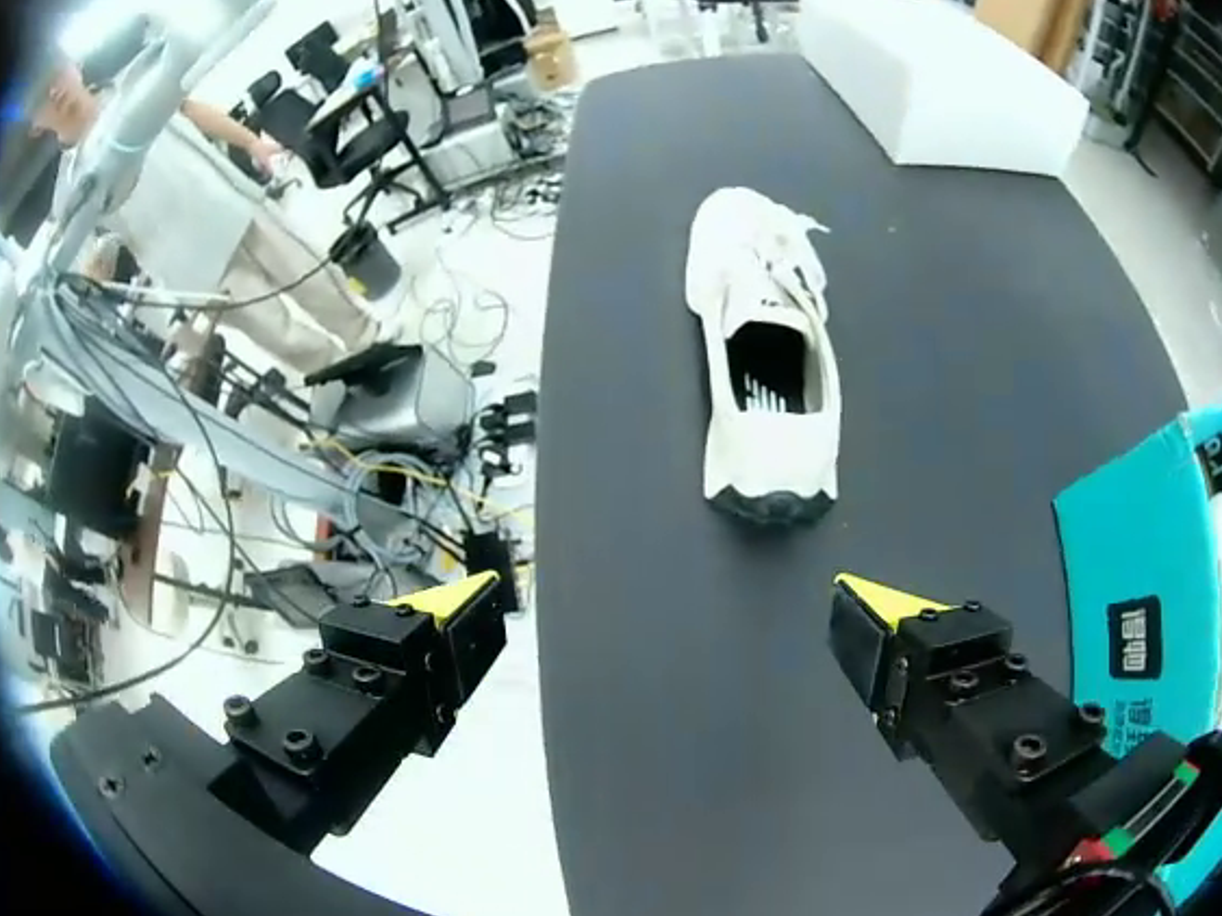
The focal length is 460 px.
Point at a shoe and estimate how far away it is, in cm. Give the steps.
Location: (756, 276)
Endpoints: (707, 361), (833, 350)
Span in pixels = √((833 − 707)² + (361 − 350)²) = 126 px
Real span ≈ 7.8 cm
Depth = focal length × real span / span in pixels = 460 × 7.8 / 126 = 28.5 cm
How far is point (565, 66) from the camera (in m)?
2.078
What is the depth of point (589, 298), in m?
0.414
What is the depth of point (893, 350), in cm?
34.6
